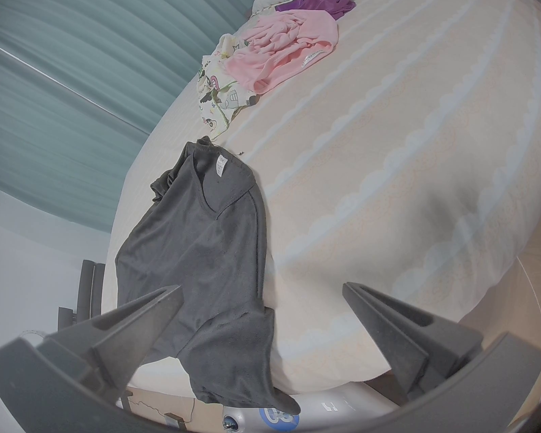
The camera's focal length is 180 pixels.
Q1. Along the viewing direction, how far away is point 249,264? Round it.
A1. 0.18 m

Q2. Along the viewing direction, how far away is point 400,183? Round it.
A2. 0.12 m

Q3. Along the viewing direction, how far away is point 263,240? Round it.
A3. 0.18 m

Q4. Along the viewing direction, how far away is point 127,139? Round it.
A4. 1.26 m

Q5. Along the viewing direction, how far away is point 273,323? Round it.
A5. 0.15 m

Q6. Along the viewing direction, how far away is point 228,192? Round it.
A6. 0.24 m

